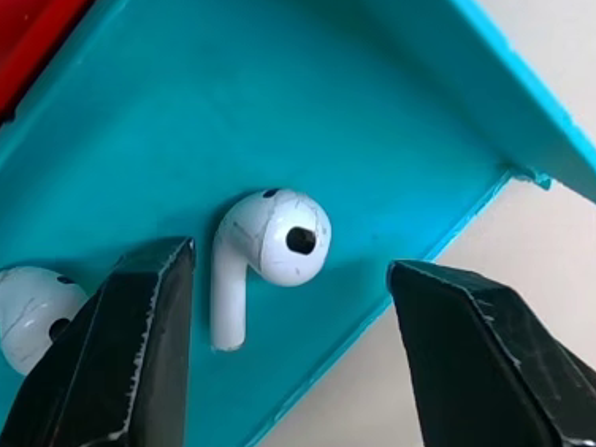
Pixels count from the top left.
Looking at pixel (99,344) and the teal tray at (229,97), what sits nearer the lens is pixel (99,344).
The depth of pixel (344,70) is 3.9 in.
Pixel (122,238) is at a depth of 3.9 in.
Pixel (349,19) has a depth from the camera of 3.7 in.
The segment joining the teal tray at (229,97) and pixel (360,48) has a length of 0.8 in.
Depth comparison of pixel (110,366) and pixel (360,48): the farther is pixel (360,48).
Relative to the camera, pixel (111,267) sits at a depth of 3.9 in.
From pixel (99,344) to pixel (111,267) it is 1.2 in.
